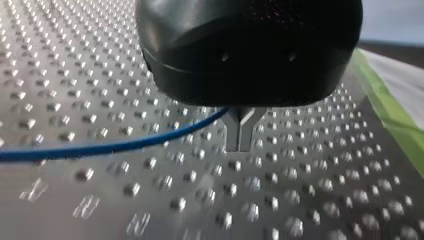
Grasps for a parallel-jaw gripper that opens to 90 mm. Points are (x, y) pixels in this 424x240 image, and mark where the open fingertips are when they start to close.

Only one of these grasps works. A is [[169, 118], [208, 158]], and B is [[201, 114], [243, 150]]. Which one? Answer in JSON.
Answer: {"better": "A", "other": "misses"}

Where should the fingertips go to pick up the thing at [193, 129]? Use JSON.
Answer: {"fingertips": [[155, 118], [199, 163]]}

